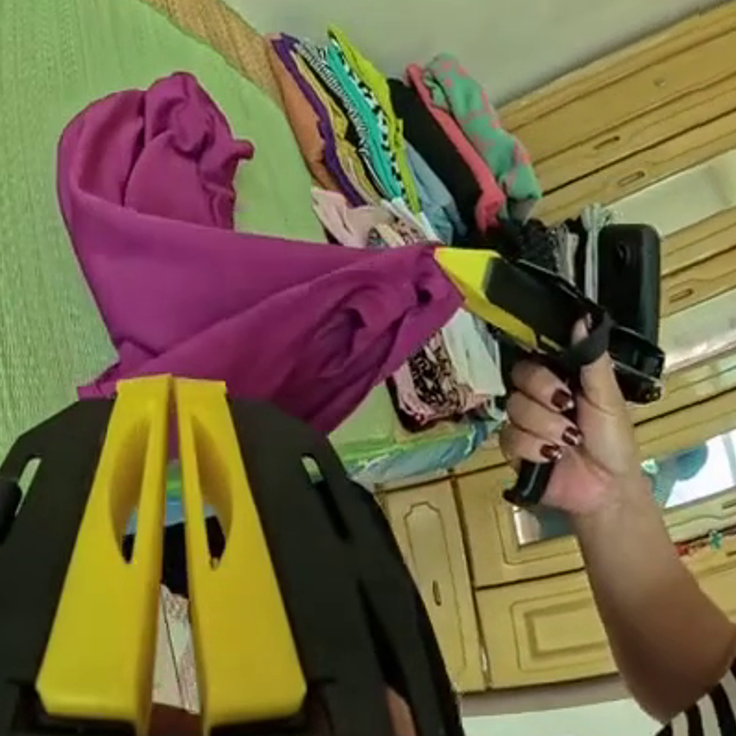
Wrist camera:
viewer distance to the surface at [21, 117]: 37.8 cm
distant one of the surface at [56, 714], the surface at [392, 420]: the surface at [392, 420]
depth to the surface at [455, 463]: 163.2 cm
the surface at [263, 635] camera distance: 6.7 cm
